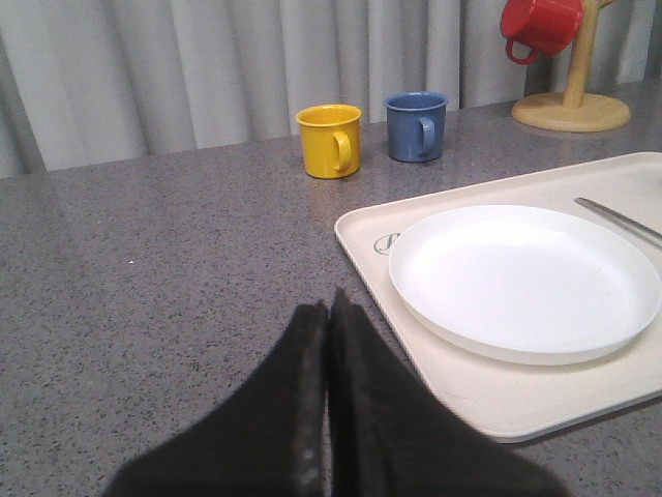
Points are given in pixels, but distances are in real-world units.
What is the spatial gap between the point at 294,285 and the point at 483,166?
309mm

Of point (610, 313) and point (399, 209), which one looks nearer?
point (610, 313)

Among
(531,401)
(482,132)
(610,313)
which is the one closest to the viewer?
(531,401)

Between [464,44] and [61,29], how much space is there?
554 millimetres

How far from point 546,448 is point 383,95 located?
1.926 feet

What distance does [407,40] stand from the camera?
29.43 inches

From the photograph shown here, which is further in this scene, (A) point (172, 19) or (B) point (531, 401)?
(A) point (172, 19)

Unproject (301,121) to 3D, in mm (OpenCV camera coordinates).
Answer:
(-35, -120, 584)

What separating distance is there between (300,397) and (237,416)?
0.010 m

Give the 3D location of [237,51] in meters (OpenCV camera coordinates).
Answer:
(-0.127, -0.234, 0.684)

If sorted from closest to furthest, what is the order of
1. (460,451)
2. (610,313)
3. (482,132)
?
(460,451) < (610,313) < (482,132)

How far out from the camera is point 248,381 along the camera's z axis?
8.4cm

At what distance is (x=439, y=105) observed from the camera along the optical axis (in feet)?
1.954

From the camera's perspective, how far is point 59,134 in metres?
0.669

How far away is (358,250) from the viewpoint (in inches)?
17.85

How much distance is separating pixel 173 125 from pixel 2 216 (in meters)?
0.241

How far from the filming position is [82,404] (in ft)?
1.046

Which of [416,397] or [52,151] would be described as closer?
[416,397]

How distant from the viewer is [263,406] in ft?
0.244

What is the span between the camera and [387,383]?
0.083 metres

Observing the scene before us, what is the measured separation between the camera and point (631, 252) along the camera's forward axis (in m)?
0.384

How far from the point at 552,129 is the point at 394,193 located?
0.285 m

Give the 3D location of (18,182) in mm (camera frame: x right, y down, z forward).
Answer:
(-404, -55, 658)
